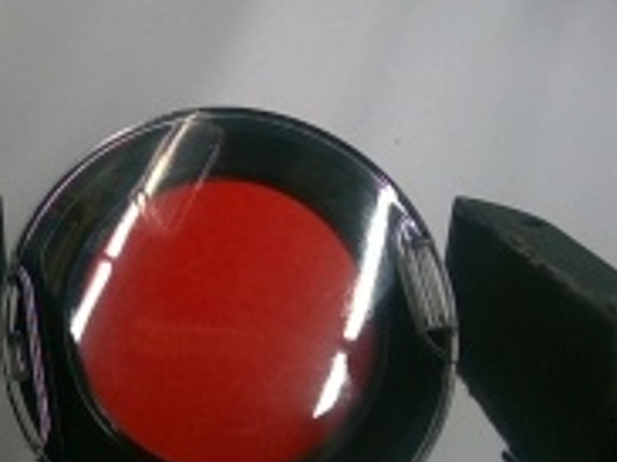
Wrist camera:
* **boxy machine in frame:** false
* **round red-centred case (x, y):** [224, 335]
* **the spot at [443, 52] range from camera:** 24 centimetres
